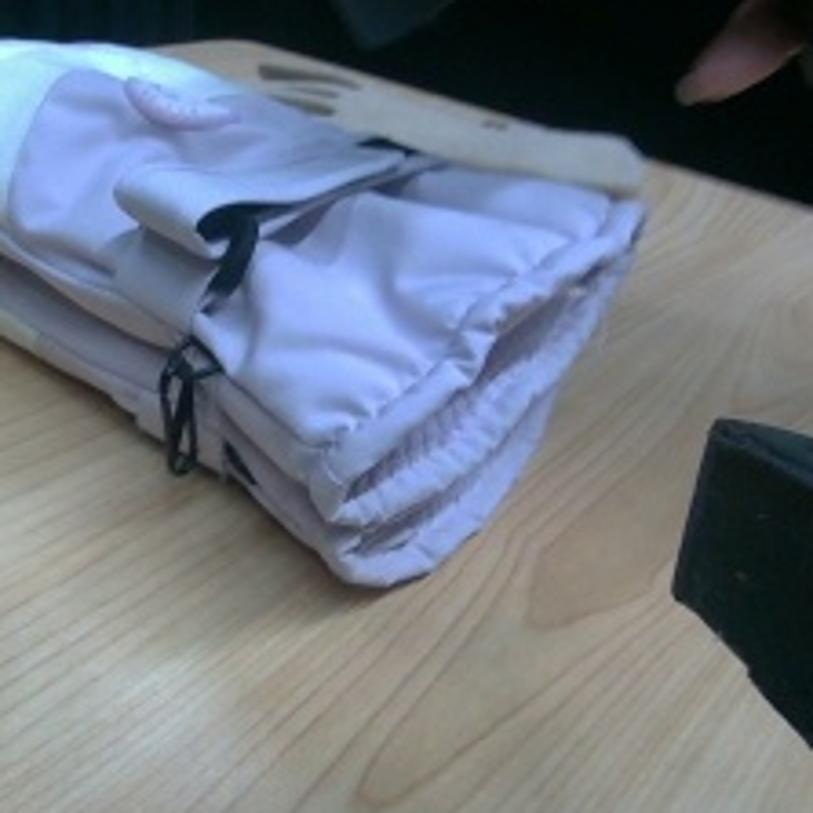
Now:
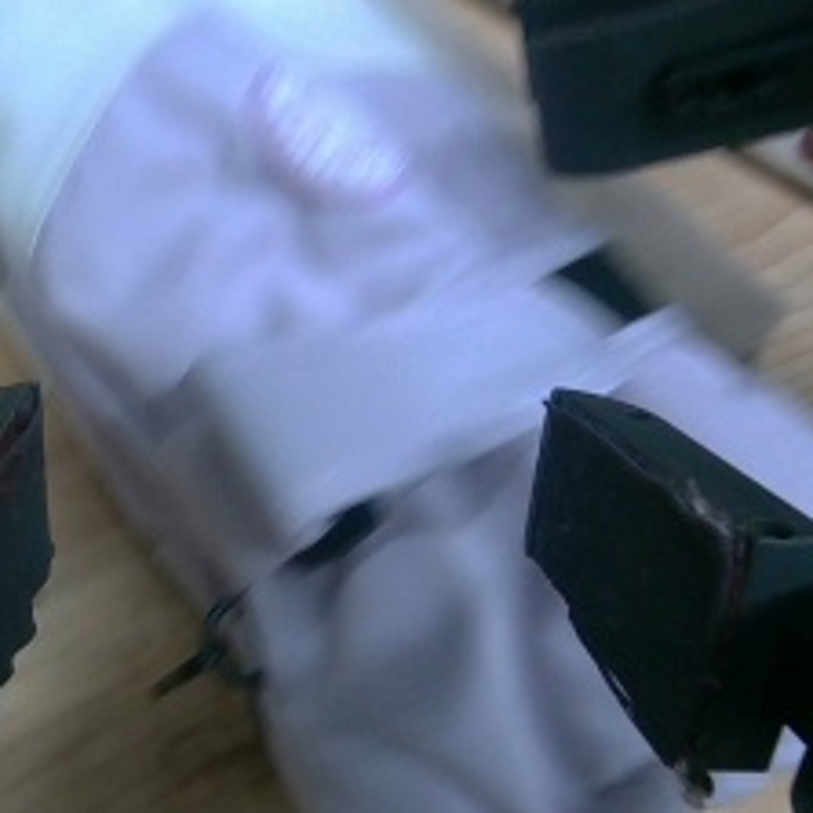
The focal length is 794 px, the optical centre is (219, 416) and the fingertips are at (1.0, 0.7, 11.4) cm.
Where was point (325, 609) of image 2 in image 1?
[245, 313]
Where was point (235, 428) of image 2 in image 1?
[147, 192]
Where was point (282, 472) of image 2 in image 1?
[186, 201]
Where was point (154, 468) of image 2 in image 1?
[119, 294]
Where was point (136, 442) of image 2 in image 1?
[101, 288]
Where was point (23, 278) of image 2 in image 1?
[3, 221]
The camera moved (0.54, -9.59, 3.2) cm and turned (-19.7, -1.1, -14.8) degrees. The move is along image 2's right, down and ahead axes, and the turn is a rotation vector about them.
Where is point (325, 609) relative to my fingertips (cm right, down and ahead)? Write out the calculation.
Same point in image 1: (245, 313)
Lens distortion: small
With the camera's turn undone = (245, 313) rotated by (19.7, 1.1, 14.8) degrees = (330, 27)
Shift in y = 27 − 609 = -582 px
Pixels from centre = 27 − 416 = -389 px
Depth = (focal length × move down − pixels from centre × move ahead) / shift = (794 × (-9.59) − (-389) × 3.2) / (-582) = (-7614.46 − (-1244.8)) / (-582) = -6369.66 / (-582) = 10.9 cm
Right of the camera = (x − centre x) × depth / focal length = (325 − 219) × 10.9 / 794 = 1.5 cm
Down from the camera = (y − centre y) × depth / focal length = (609 − 416) × 10.9 / 794 = 2.6 cm
From the fingertips = (right, down, depth) − fingertips = (1.5, 2.6, 10.9) − (1.0, 0.7, 11.4) = (0.5, 1.9, -0.5) cm
Between the fingers? maybe
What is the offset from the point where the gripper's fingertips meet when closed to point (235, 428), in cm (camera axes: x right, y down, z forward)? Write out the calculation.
Same point in image 1: (147, 192)
Lens distortion: small
With the camera's turn undone = (147, 192) rotated by (19.7, 1.1, 14.8) degrees = (261, -158)
Shift in y = -158 − 428 = -586 px
Pixels from centre = -158 − 416 = -574 px
Depth = (focal length × move down − pixels from centre × move ahead) / shift = (794 × (-9.59) − (-574) × 3.2) / (-586) = (-7614.46 − (-1836.8)) / (-586) = -5777.66 / (-586) = 9.9 cm
Right of the camera = (x − centre x) × depth / focal length = (235 − 219) × 9.9 / 794 = 0.2 cm
Down from the camera = (y − centre y) × depth / focal length = (428 − 416) × 9.9 / 794 = 0.1 cm
From the fingertips = (right, down, depth) − fingertips = (0.2, 0.1, 9.9) − (1.0, 0.7, 11.4) = (-0.8, -0.6, -1.5) cm
Between the fingers? maybe
